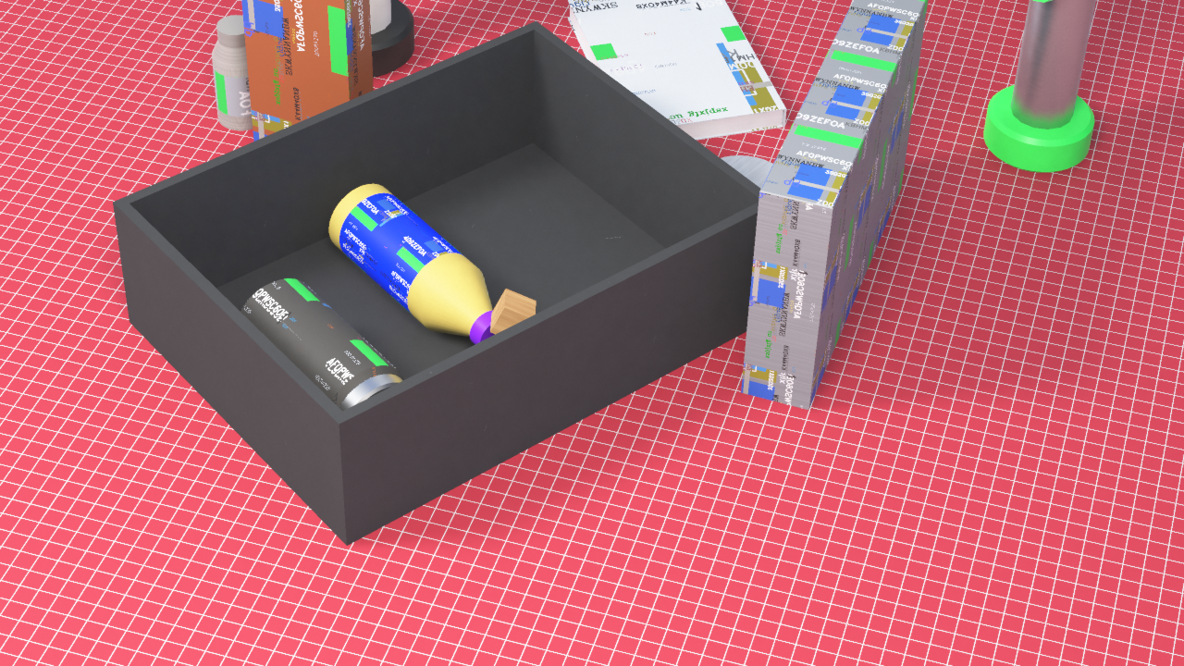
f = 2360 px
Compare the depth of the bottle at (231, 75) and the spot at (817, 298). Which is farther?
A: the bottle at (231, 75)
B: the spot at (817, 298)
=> A: the bottle at (231, 75)
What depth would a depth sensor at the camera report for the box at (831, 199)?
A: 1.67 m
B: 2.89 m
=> A: 1.67 m
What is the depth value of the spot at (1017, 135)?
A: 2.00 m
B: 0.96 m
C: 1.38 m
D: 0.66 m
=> A: 2.00 m
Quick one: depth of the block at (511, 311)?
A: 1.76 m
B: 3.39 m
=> A: 1.76 m
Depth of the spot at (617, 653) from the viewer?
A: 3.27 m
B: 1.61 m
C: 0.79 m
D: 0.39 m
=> B: 1.61 m
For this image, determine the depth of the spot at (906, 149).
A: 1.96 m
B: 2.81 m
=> A: 1.96 m
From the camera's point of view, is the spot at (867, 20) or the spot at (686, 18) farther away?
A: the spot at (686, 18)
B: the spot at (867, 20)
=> A: the spot at (686, 18)
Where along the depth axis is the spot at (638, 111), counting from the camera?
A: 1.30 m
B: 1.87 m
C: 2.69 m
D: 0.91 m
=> B: 1.87 m
